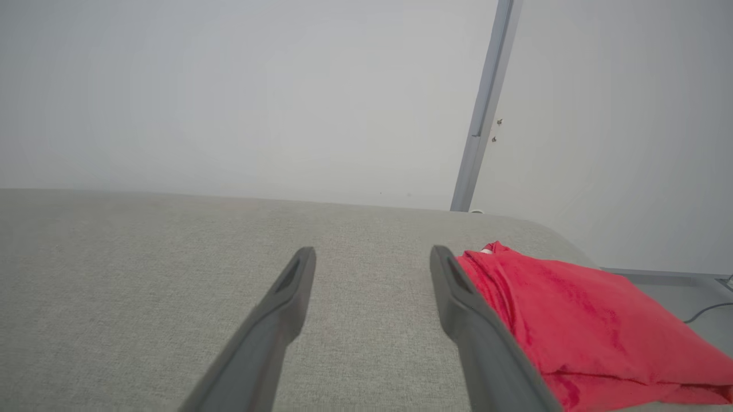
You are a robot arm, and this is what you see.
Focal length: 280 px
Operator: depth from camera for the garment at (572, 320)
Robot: Approx. 22.8 cm.
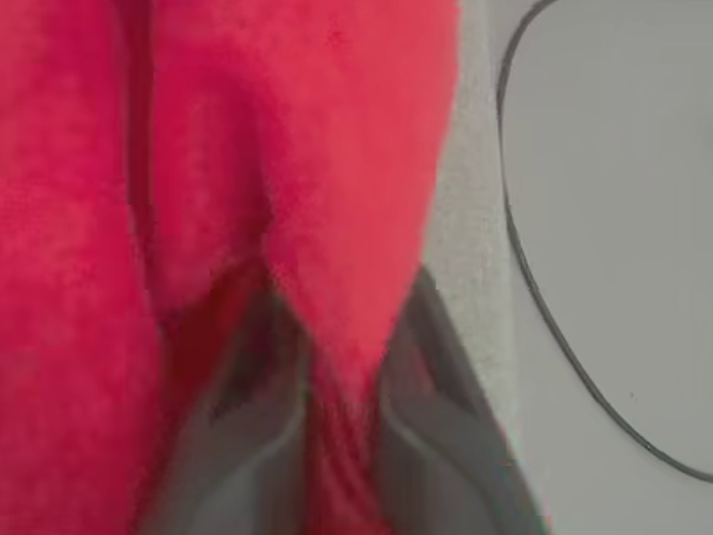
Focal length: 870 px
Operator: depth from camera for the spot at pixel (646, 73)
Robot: Approx. 61.6 cm.
